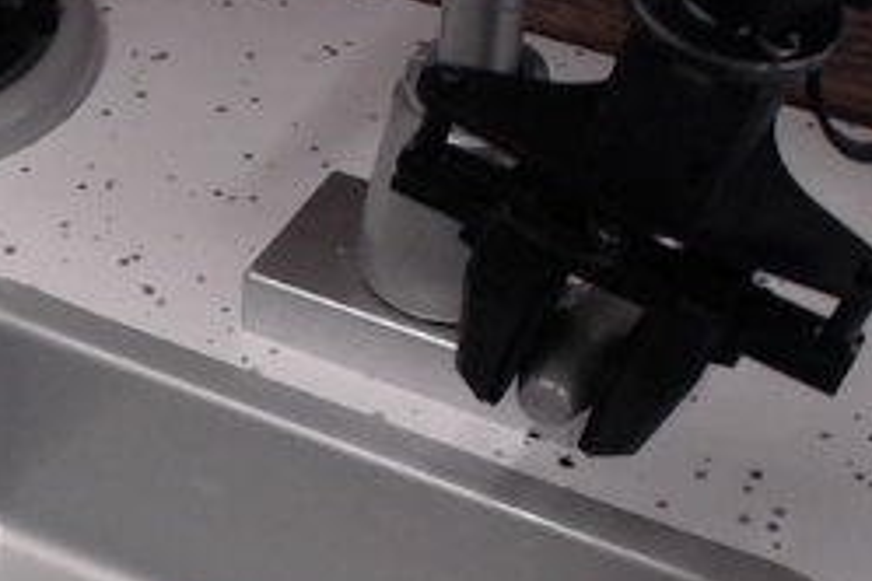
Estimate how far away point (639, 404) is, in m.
0.446
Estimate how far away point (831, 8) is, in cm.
38.7
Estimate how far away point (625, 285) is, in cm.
43.9
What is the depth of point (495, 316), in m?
0.449
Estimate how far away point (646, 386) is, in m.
0.441
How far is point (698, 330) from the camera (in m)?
0.425
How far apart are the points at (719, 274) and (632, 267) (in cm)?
1.9
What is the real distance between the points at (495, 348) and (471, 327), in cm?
0.7
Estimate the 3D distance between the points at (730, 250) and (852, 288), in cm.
2.4
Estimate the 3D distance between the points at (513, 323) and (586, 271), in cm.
1.9
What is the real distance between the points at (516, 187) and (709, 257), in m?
0.043
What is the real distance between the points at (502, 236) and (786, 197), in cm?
5.6
